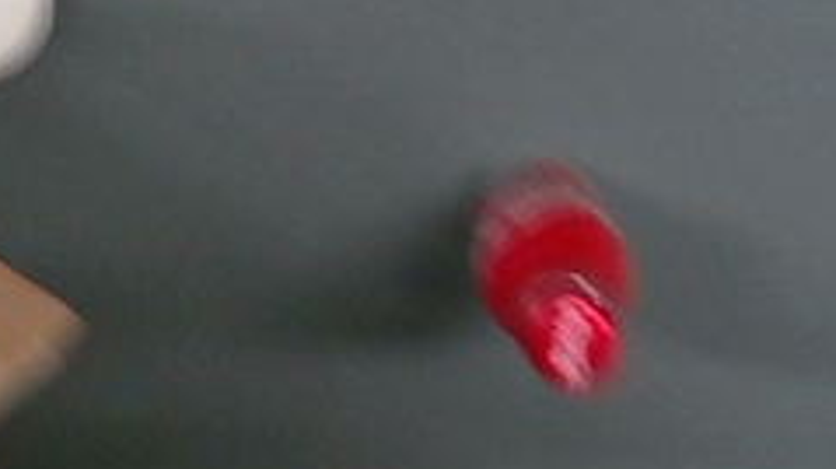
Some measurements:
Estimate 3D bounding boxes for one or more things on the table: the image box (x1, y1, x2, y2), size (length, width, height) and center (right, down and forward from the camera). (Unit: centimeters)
red bottle: [472, 161, 633, 396], [5.0, 4.3, 19.2], [4.6, 0.4, 48.9] cm

